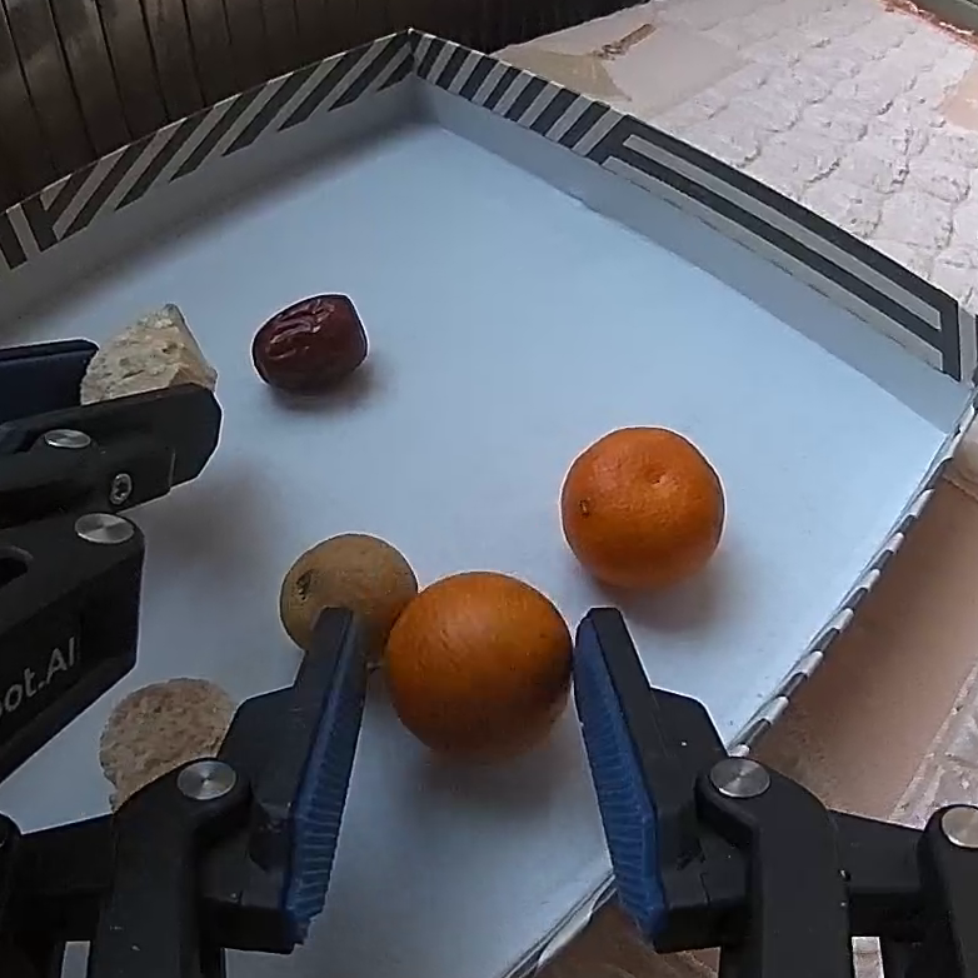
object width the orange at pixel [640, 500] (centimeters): 3.0
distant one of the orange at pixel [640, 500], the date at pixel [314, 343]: date
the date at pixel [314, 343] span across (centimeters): 2.7
